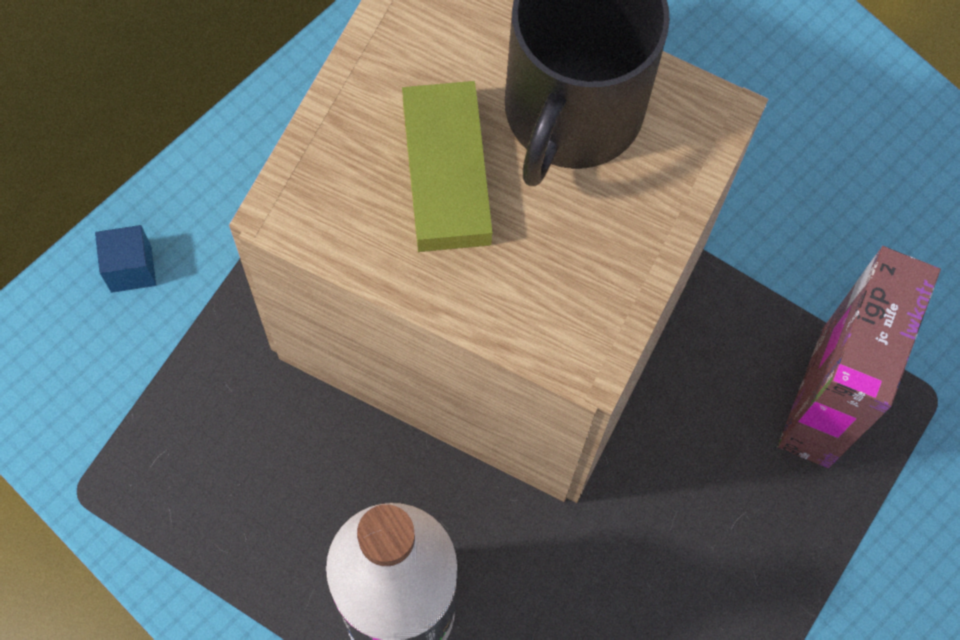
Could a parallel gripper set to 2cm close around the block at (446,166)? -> nope
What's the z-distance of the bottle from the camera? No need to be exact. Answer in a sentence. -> As far as I can tell, the bottle is 94cm from the camera.
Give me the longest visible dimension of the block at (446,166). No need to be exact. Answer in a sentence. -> The physical length of the block at (446,166) comes to roughly 10cm.
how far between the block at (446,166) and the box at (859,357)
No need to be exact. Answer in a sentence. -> The block at (446,166) and the box at (859,357) sit about 28cm from each other.
